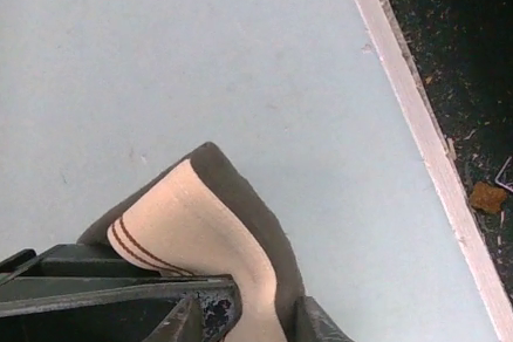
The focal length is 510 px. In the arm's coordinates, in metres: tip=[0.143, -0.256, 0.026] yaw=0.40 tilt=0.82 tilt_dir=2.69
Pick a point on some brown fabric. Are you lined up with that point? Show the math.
Brown fabric: at (196, 226)
Going straight down, the gripper lands at: (251, 309)
Gap right in the image ~ -0.012 m
Gap up in the image ~ 0.026 m
Image right, in the arm's axes = (cos(yaw), sin(yaw)) = (cos(0.40), sin(0.40)) = (0.921, 0.389)
Image up, in the arm's axes = (-sin(yaw), cos(yaw)) = (-0.389, 0.921)
Move = gap right * image right + gap up * image up = -0.012 * (0.921, 0.389) + 0.026 * (-0.389, 0.921) = (-0.021, 0.019) m
New position = tip + move = (0.143, -0.256) + (-0.021, 0.019) = (0.122, -0.237) m
Length of the move = sqrt((-0.021)**2 + 0.019**2) = 0.028 m
Lined up (within 0.02 m)? 0.028 >= 0.02, so no
